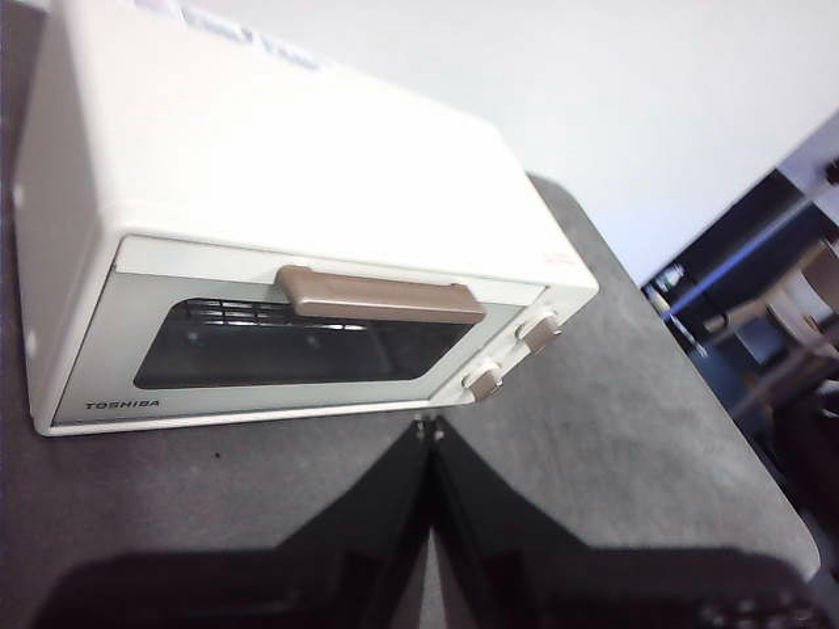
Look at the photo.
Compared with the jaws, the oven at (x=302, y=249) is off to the left.
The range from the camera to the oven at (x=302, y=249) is 30.0 centimetres.
